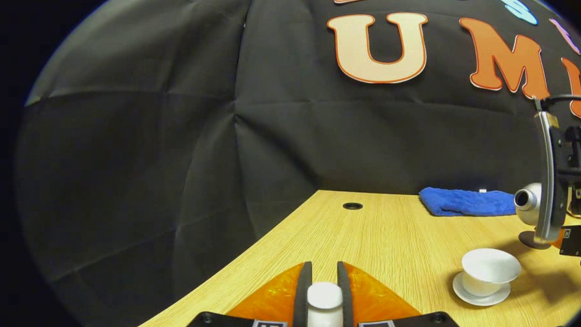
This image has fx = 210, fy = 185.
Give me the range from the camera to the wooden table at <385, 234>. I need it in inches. 14.5 in
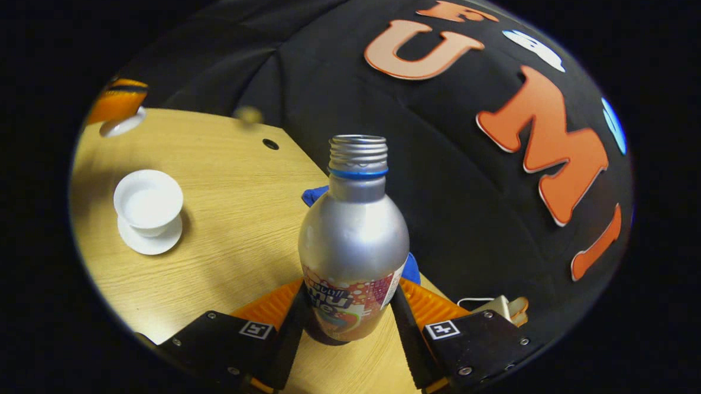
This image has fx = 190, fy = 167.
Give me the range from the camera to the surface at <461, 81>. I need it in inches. 9.9 in
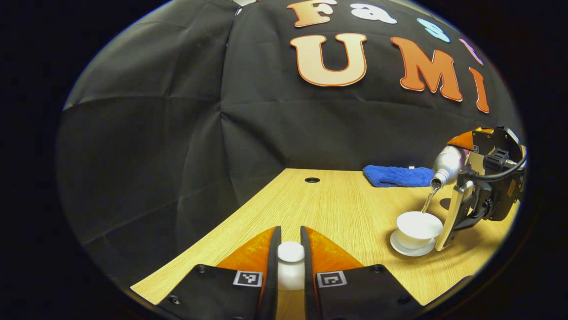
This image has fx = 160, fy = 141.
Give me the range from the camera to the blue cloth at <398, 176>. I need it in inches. 18.5 in
